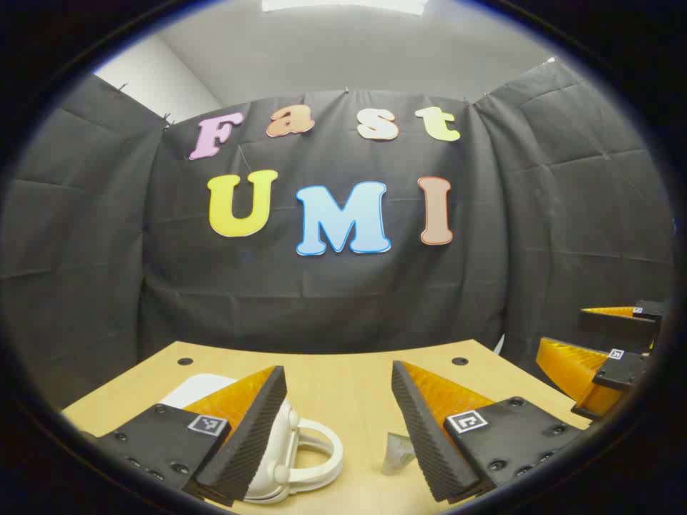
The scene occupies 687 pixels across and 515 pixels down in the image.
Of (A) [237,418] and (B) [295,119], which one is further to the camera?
(B) [295,119]

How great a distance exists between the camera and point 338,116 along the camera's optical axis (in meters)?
1.034

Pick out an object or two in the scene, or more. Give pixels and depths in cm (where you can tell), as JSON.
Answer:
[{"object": "wooden tabletop", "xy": [344, 386], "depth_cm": 54.4}, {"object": "small greenish sachet", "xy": [398, 453]}]

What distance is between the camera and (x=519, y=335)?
714mm

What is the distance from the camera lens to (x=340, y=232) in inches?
39.00

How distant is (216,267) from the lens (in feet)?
3.145

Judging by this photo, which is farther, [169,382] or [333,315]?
[333,315]

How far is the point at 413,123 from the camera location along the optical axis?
104.6cm

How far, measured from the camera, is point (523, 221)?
0.757m

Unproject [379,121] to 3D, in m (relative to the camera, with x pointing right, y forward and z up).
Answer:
(0.205, 1.045, 0.854)

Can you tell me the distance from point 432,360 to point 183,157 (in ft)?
5.408

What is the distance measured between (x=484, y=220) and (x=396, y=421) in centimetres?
93.8

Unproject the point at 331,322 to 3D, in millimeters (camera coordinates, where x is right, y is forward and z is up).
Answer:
(-51, 978, -330)

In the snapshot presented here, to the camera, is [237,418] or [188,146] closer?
[237,418]

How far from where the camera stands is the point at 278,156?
1000 millimetres

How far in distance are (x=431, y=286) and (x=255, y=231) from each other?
0.836m

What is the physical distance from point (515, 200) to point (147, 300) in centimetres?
197.5

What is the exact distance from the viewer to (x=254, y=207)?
0.976 meters
